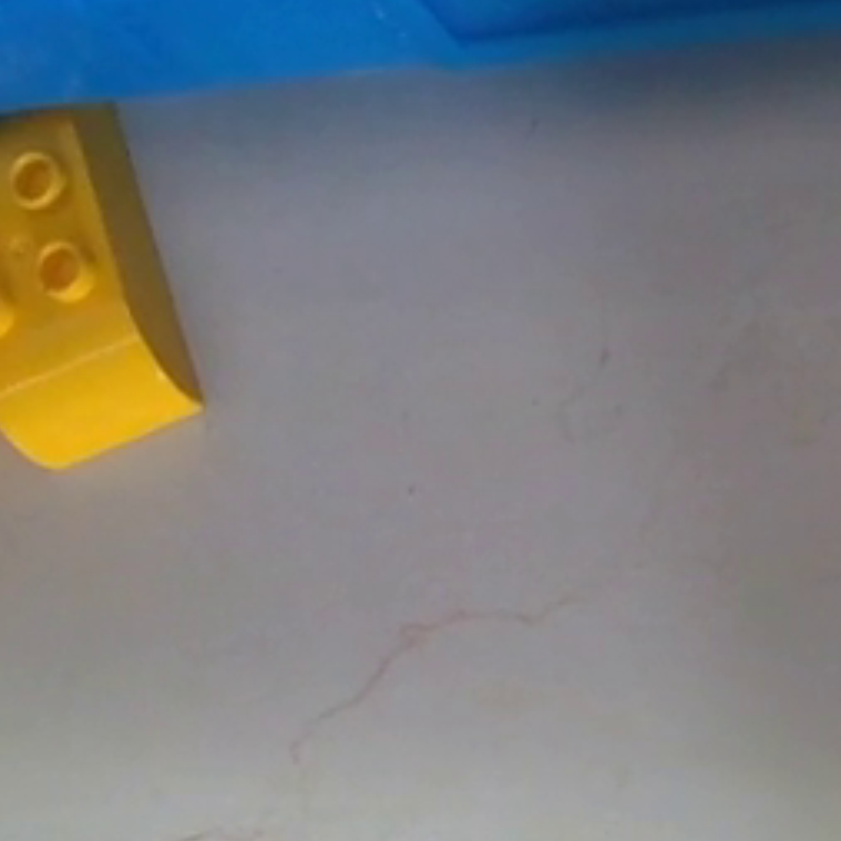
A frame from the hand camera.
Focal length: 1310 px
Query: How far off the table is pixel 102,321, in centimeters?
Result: Its height is 1.9 centimetres.
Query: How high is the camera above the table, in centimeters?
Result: The camera is at 20.7 centimetres.
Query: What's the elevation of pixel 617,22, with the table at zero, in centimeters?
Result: It's 2.8 centimetres up.
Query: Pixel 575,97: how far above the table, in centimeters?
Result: It's 0.0 centimetres up.
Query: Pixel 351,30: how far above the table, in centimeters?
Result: Its height is 3.8 centimetres.
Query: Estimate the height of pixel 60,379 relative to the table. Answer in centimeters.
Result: Its height is 1.7 centimetres.
